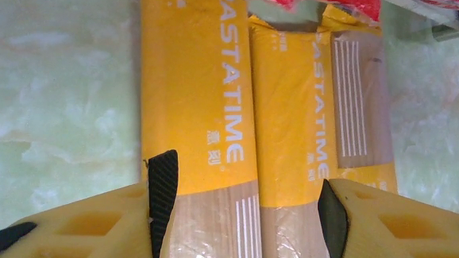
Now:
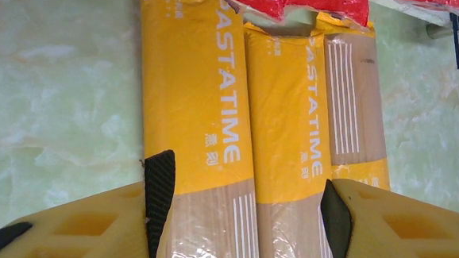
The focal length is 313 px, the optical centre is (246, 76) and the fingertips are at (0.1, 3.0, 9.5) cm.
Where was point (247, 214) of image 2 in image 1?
[250, 218]
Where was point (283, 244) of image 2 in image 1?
[289, 252]
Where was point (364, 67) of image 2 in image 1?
[371, 67]
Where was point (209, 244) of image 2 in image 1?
[209, 251]
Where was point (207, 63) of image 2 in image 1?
[210, 55]
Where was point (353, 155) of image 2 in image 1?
[360, 158]
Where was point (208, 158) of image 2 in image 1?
[210, 157]
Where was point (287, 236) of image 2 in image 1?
[293, 242]
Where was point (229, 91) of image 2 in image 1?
[232, 86]
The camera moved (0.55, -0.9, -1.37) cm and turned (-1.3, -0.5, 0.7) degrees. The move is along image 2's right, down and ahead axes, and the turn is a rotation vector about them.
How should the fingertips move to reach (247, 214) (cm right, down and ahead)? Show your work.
Match in image 1: (250, 218)
Lens distortion: small
Corrected for the turn = (250, 218) rotated by (1.3, 0.5, -0.7) degrees = (254, 209)
Disparity in x = 254 − 247 = 7 px, too small to triangulate
Estimated depth ≈ 23.3 cm
Right of the camera = (x − centre x) × depth ÷ focal length = (247 − 246) × 23.3 ÷ 313 = 0.1 cm
Down from the camera = (y − centre y) × depth ÷ focal length = (214 − 76) × 23.3 ÷ 313 = 10.3 cm
From the fingertips = (right, down, depth) − fingertips = (0.1, 10.3, 23.3) − (0.1, 3.0, 9.5) = (0.0, 7.3, 13.8) cm
Between the fingers? no
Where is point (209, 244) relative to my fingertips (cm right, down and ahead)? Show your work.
Match in image 1: (209, 251)
Lens distortion: small
Corrected for the turn = (209, 251) rotated by (1.3, 0.5, -0.7) degrees = (214, 242)
Disparity in x = 214 − 209 = 5 px, too small to triangulate
Estimated depth ≈ 21.2 cm
Right of the camera = (x − centre x) × depth ÷ focal length = (209 − 246) × 21.2 ÷ 313 = -2.5 cm
Down from the camera = (y − centre y) × depth ÷ focal length = (244 − 76) × 21.2 ÷ 313 = 11.4 cm
From the fingertips = (right, down, depth) − fingertips = (-2.5, 11.4, 21.2) − (0.1, 3.0, 9.5) = (-2.6, 8.4, 11.7) cm
Between the fingers? no
